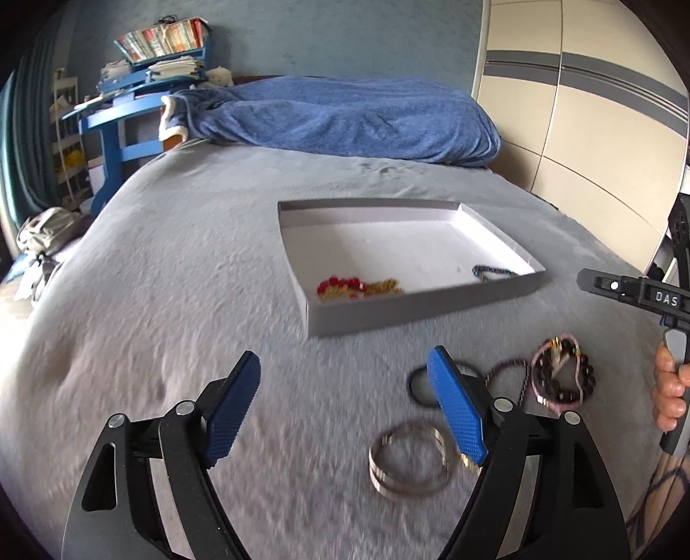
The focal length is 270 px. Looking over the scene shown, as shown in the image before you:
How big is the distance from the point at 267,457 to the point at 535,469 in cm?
17.3

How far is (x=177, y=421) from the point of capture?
0.195ft

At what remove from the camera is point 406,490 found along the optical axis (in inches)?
4.37

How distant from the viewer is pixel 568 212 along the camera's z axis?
40.83 inches

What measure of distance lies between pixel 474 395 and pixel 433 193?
558mm

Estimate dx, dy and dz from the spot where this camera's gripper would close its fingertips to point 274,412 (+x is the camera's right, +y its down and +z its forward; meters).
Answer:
(-0.043, 0.043, 0.014)

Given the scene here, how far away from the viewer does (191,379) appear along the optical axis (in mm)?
151

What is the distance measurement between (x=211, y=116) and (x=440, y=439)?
106.0 centimetres

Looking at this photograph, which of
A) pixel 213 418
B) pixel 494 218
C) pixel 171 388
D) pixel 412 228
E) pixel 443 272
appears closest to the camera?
pixel 213 418

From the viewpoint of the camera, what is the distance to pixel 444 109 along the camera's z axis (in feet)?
2.870

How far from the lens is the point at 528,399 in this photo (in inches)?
6.22

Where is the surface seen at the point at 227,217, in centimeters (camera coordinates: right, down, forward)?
(-16.8, -9.6, 34.3)

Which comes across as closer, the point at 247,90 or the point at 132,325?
the point at 132,325

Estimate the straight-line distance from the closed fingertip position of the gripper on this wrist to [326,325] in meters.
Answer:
0.056

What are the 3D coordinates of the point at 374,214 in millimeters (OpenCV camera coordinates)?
(40, -96, 356)

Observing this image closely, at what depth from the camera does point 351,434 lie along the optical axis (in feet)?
0.455

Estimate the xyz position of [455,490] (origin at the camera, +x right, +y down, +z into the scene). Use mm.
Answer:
(63, 118, 109)

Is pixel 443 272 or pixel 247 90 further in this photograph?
pixel 247 90

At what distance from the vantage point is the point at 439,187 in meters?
0.600

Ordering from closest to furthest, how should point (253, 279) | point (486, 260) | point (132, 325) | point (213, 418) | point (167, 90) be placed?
point (213, 418)
point (132, 325)
point (253, 279)
point (486, 260)
point (167, 90)

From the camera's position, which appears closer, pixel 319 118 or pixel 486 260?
pixel 486 260

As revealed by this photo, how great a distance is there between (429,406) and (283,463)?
3.87 inches

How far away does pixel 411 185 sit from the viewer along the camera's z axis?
1.856ft

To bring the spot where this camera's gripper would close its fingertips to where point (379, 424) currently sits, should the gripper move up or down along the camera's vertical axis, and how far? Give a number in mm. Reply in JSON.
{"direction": "down", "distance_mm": 51}

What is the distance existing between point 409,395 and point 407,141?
0.974m

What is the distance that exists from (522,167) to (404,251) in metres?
1.626

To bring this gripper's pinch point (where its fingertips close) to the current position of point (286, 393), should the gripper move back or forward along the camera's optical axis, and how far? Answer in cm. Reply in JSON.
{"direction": "forward", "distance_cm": 2.6}
